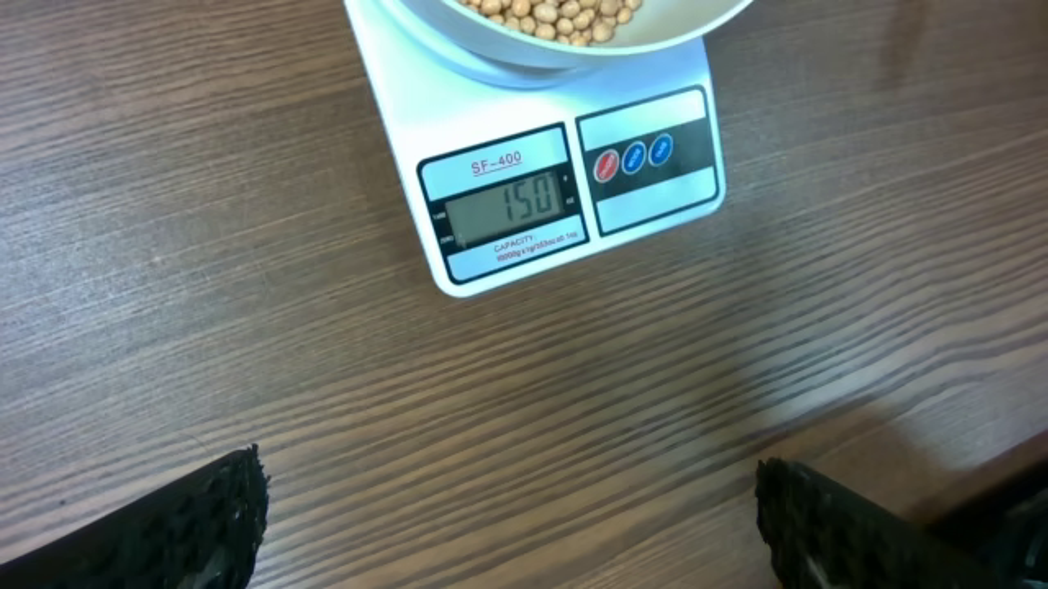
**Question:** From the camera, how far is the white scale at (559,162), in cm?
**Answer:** 23.6 centimeters

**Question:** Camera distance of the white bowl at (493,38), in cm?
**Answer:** 15.1 centimeters

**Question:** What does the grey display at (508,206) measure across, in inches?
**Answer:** 0.8 inches

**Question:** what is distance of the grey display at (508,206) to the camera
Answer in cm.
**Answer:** 23.4 centimeters

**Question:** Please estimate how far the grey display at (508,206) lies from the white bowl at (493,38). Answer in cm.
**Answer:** 9.0 centimeters

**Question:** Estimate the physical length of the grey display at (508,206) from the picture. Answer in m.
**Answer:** 0.050 meters

